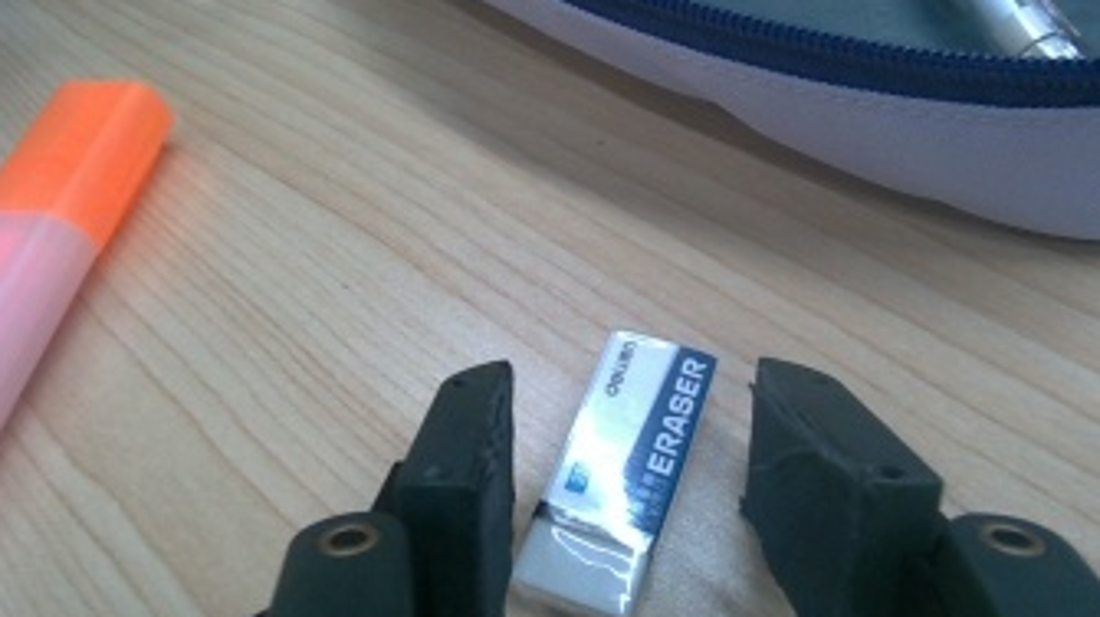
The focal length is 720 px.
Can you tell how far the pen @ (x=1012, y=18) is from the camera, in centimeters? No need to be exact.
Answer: The camera is 14 centimeters from the pen @ (x=1012, y=18).
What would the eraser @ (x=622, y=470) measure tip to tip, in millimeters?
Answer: Somewhere around 44 millimeters.
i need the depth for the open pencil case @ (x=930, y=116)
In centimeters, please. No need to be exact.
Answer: It's roughly 11 centimeters from the lens.
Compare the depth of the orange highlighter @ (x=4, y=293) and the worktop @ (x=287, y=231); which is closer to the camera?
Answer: Should be the orange highlighter.
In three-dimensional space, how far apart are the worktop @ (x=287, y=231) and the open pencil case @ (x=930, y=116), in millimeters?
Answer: It's about 122 millimeters.
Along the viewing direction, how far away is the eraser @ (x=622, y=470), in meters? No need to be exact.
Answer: Somewhere near 0.10 meters.
